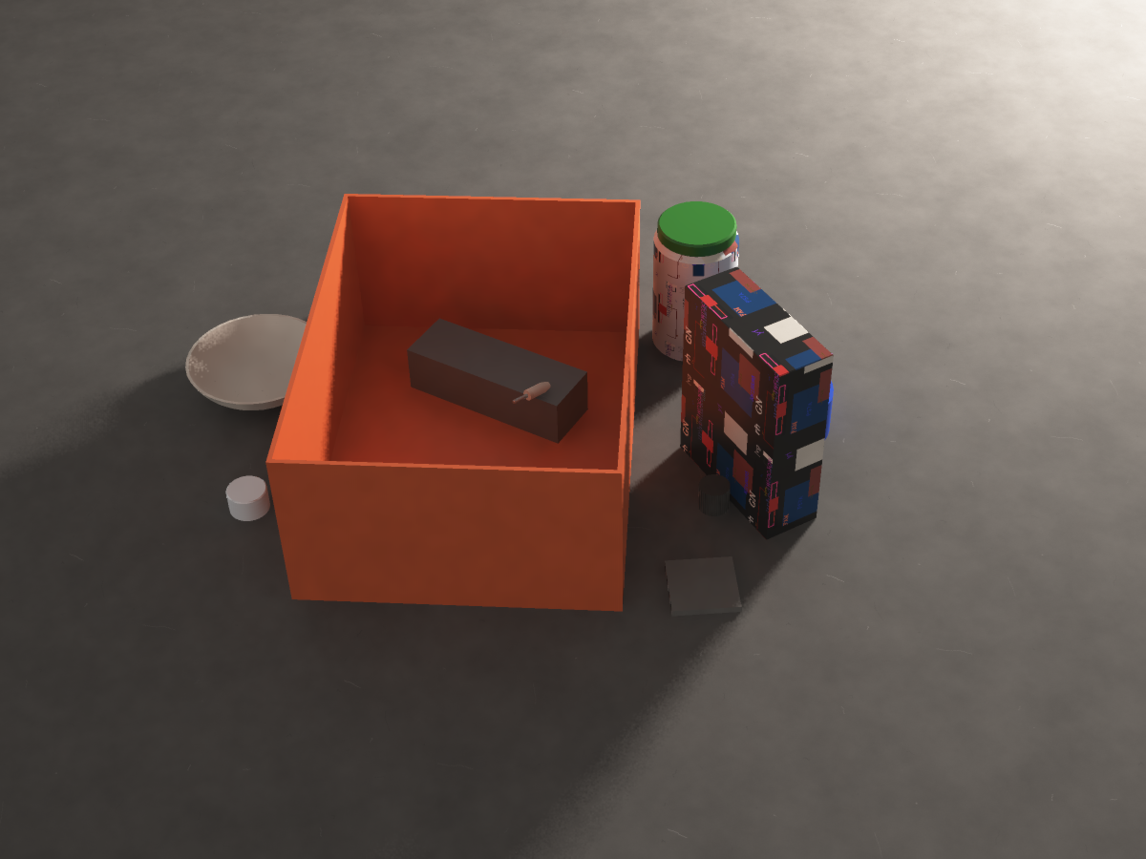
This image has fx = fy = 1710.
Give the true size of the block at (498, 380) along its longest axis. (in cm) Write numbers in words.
nineteen centimetres
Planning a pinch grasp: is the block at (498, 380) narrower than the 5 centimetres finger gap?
no
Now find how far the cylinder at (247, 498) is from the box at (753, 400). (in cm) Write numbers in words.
forty-nine centimetres
